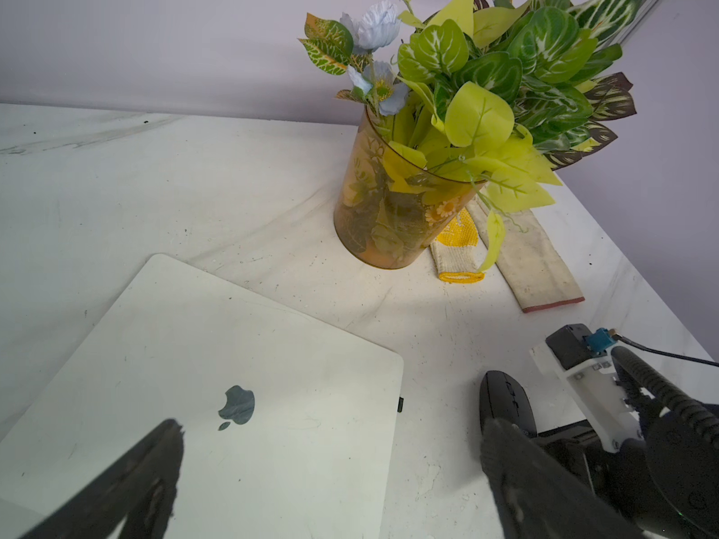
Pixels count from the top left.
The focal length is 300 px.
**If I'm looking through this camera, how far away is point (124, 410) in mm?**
approx. 247 millimetres

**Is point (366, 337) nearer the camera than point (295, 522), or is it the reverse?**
point (295, 522)

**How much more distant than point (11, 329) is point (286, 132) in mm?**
approx. 261 millimetres

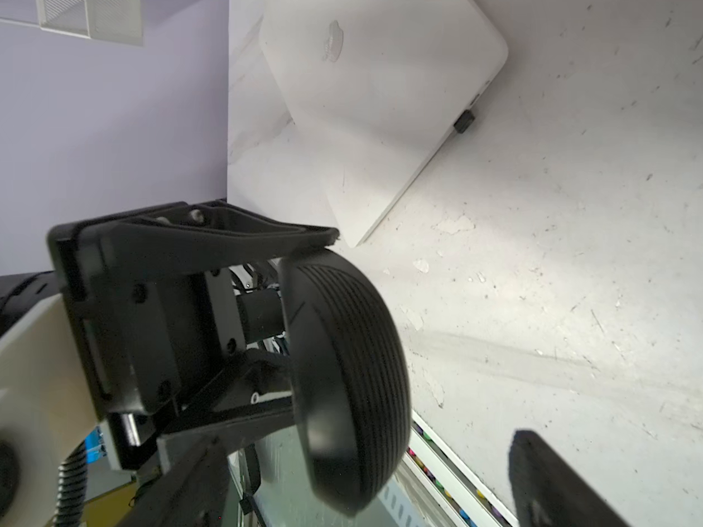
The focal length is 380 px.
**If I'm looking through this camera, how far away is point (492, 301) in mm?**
approx. 263 millimetres

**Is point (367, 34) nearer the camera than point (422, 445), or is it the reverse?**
point (367, 34)

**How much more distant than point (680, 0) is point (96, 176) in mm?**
approx. 441 millimetres

